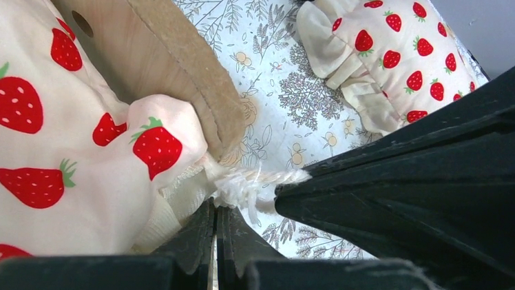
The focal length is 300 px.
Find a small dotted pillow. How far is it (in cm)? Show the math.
Position in the image: (380, 44)
Endpoints: (327, 79), (441, 19)
Apparent span = sqrt((441 - 327)^2 + (79 - 19)^2) = 129 px
Actual span ≈ 12.2 cm
Depth = focal length * actual span / apparent span = 300 * 12.2 / 129 = 28.4 cm
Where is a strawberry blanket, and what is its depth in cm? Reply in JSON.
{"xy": [58, 158], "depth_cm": 8.6}
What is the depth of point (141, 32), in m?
0.09
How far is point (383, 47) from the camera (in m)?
0.26
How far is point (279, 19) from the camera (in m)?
0.29
